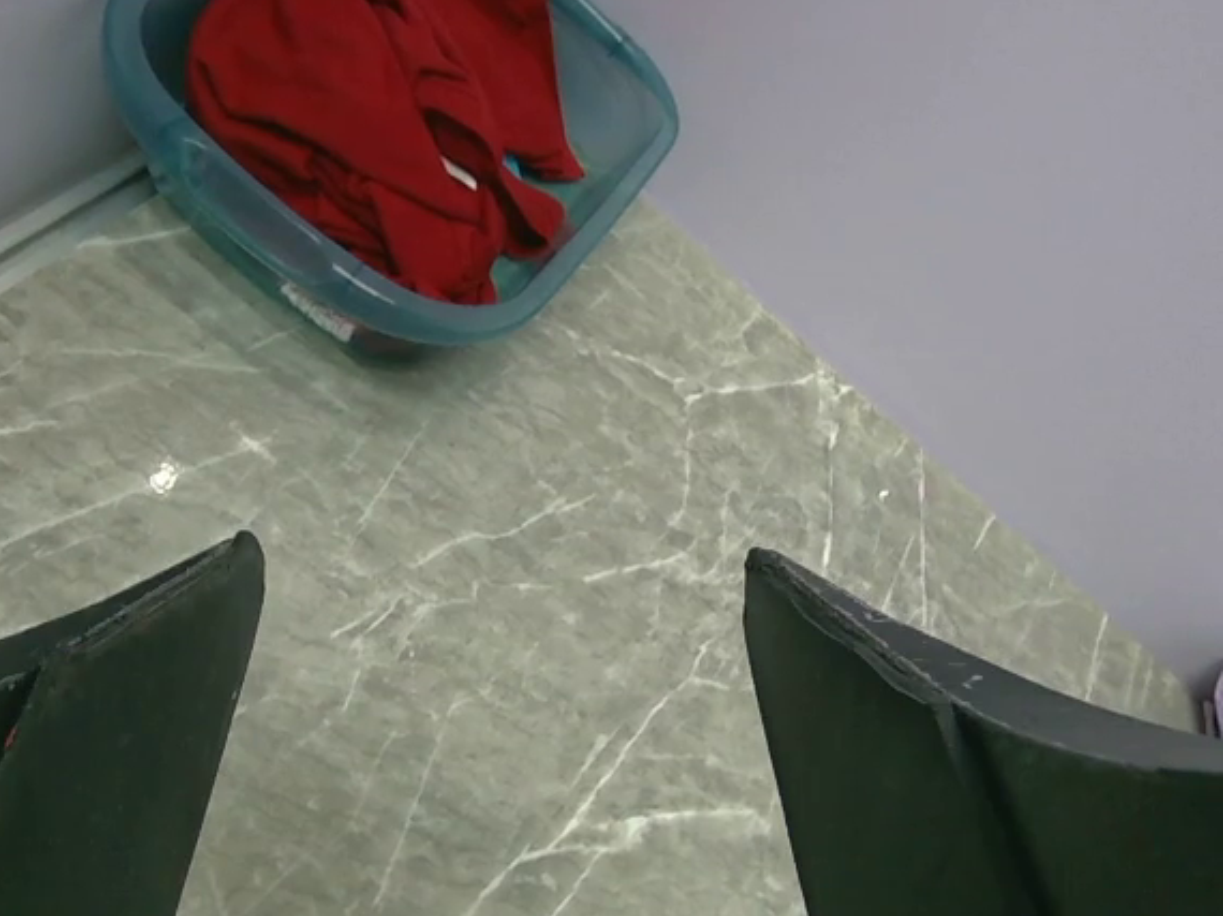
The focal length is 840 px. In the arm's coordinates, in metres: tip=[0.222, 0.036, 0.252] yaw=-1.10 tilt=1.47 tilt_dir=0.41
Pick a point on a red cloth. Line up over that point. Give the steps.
Red cloth: pixel (333, 82)
Going straight down, the gripper lands at: (195, 796)
Offset right in the image ≈ -0.024 m, ignoring height (the point only appears right of the landing spot because of the viewpoint)
Offset up in the image ≈ 0.334 m
Image right, in the arm's axes = (cos(yaw), sin(yaw)) = (cos(-1.10), sin(-1.10)) = (0.454, -0.891)
Image up, in the arm's axes = (-sin(yaw), cos(yaw)) = (0.891, 0.454)
Move = offset right × image right + offset up × image up = -0.024 × (0.454, -0.891) + 0.334 × (0.891, 0.454) = (0.287, 0.173) m
Target = tip + move = (0.222, 0.036) + (0.287, 0.173) = (0.509, 0.209) m
Distance to move = √(0.287² + 0.173²) = 0.335 m
Already lined up (within 0.02 m)? 0.335 ≥ 0.02, so no
